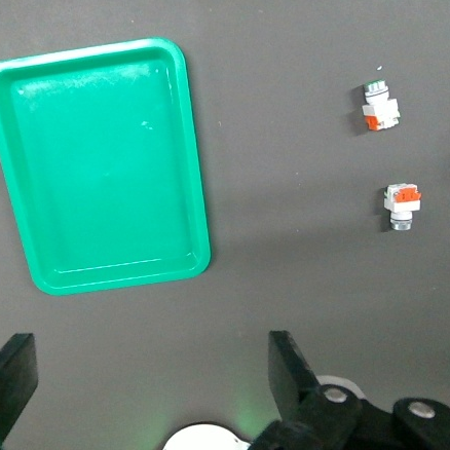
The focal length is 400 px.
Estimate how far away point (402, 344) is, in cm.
65.0
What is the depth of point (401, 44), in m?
0.528
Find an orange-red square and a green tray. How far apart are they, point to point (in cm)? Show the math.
Orange-red square: at (408, 194), depth ~ 55.4 cm
Green tray: at (99, 167), depth ~ 56.6 cm
Offset across the image ~ 43.6 cm
Depth offset = 56.6 - 55.4 = 1.2 cm
Distance = sqrt(offset across the image**2 + depth offset**2) = sqrt(43.6**2 + 1.2**2) = 43.6 cm
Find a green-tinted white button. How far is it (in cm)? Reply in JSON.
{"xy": [379, 107], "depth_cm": 51.7}
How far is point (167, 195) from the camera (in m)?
0.576
